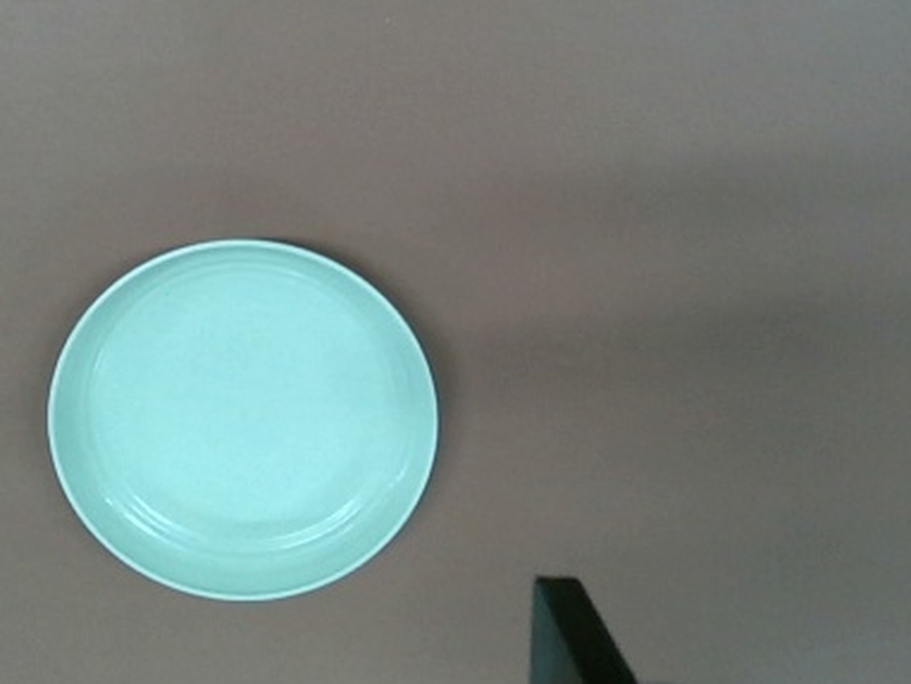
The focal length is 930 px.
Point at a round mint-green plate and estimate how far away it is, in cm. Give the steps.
Position in the image: (242, 399)
Edges: (48, 420), (435, 420)
Size in the image = 435 - 48 = 387 px
Physical size ≈ 19.7 cm
Distance = focal length * physical size / size in the image = 930 * 19.7 / 387 = 47.3 cm
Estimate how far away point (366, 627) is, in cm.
52.8
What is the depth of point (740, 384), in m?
0.494
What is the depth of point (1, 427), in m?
0.498
